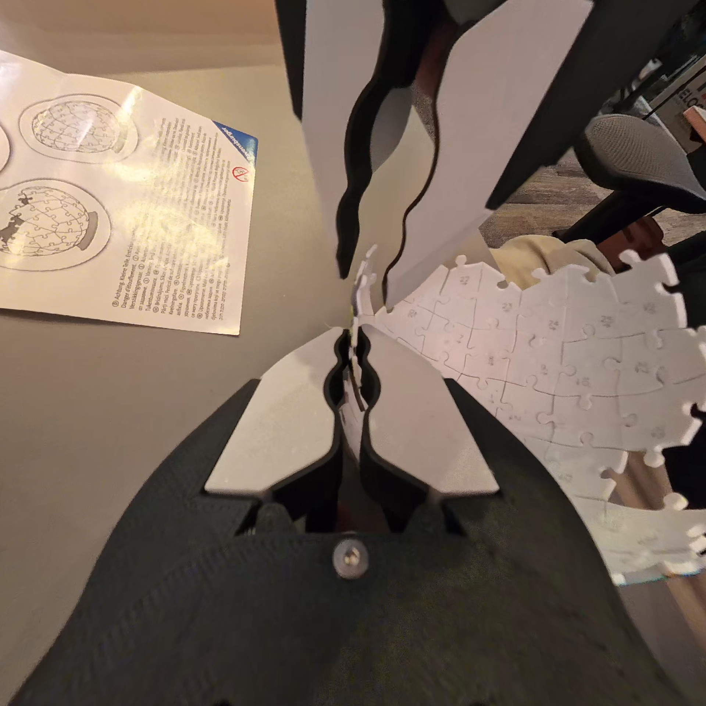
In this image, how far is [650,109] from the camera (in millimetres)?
2951

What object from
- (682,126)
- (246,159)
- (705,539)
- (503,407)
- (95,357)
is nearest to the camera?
(705,539)

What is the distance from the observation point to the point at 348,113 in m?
0.091

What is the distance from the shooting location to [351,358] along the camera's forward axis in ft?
0.395

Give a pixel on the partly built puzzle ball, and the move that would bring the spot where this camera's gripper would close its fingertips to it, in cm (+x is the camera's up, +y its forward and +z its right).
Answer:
[554, 363], offset (-1.5, 0.3, 9.9)

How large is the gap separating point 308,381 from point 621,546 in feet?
0.361

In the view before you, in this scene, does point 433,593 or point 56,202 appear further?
point 56,202

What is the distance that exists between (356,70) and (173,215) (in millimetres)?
127

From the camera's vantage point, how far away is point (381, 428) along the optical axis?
0.253 ft

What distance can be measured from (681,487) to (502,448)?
28.7cm

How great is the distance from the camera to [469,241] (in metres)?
0.252

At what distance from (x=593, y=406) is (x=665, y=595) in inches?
7.26

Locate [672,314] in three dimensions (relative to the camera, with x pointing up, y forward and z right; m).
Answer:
(0.014, 0.105, 0.114)

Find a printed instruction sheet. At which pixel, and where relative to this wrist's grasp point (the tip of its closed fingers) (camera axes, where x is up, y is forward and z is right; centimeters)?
(134, 214), offset (6.2, 1.1, -11.4)

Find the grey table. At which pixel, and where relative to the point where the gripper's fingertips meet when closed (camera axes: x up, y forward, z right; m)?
[76,420], offset (-0.037, -0.025, -0.110)

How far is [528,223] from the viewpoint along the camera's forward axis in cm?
163.9

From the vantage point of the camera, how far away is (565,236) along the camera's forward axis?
17.75 inches

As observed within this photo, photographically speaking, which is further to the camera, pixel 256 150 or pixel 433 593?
pixel 256 150

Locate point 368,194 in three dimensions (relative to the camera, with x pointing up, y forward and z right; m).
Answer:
(0.122, 0.228, 0.012)

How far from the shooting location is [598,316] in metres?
0.130

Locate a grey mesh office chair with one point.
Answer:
(641, 164)
